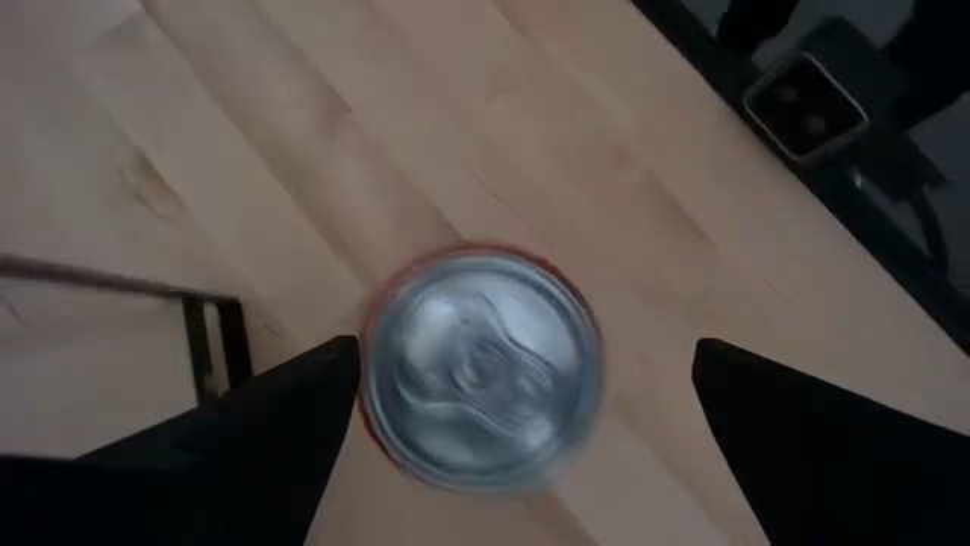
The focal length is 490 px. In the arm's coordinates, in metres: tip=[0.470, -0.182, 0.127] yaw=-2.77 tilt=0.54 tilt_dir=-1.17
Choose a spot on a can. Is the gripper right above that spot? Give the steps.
Can: pixel (482, 346)
Spot straight below the gripper: (516, 369)
Gap right in the image: about -0.015 m
Gap up in the image: about 0.010 m
Image right, in the arm's axes = (cos(yaw), sin(yaw)) = (cos(-2.77), sin(-2.77)) = (-0.932, -0.363)
Image up, in the arm's axes = (-sin(yaw), cos(yaw)) = (0.363, -0.932)
Move = gap right * image right + gap up * image up = -0.015 * (-0.932, -0.363) + 0.010 * (0.363, -0.932) = (0.018, -0.004) m
Goal = tip + move = (0.470, -0.182) + (0.018, -0.004) = (0.488, -0.186) m
Distance to move = sqrt(0.018^2 + (-0.004)^2) = 0.018 m
Lined up (within 0.02 m)? 0.018 < 0.02, so yes
